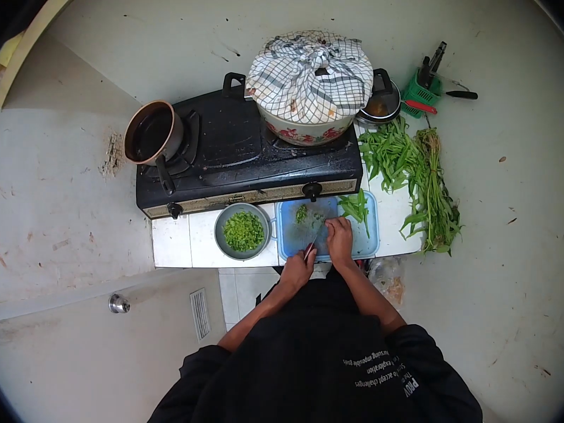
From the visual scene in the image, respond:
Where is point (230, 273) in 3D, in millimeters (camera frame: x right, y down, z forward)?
(-370, 433, 1464)

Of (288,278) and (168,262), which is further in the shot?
(168,262)

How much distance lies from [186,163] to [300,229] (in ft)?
1.25

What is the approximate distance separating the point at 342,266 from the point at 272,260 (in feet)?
0.79

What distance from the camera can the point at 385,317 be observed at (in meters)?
0.37

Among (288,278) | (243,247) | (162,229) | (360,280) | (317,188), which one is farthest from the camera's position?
(162,229)

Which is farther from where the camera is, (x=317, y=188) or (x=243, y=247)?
(x=243, y=247)

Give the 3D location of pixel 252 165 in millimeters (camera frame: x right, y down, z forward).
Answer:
(-80, -124, 566)

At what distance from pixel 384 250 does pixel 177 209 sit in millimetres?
667

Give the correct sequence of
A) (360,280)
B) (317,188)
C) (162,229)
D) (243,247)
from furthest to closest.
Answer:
(162,229), (243,247), (317,188), (360,280)

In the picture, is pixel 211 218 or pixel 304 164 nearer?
pixel 304 164

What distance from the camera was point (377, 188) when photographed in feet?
2.14

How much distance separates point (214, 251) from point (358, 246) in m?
0.46

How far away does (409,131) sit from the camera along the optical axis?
65.8 centimetres

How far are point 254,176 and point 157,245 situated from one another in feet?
1.56

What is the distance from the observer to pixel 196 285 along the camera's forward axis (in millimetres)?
1157

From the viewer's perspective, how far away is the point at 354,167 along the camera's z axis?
54.6 centimetres

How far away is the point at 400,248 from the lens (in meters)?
0.62

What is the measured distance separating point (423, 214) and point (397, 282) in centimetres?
58.8

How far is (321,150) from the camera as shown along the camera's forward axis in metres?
0.55

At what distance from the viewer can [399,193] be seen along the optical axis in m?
0.64

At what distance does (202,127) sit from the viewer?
0.59 m

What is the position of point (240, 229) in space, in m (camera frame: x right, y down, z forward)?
(-0.120, 0.053, 0.624)
